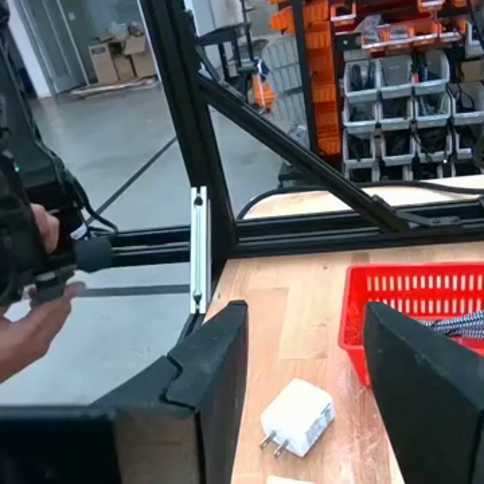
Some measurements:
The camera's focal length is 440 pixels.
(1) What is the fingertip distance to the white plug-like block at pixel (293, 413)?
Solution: 242 millimetres
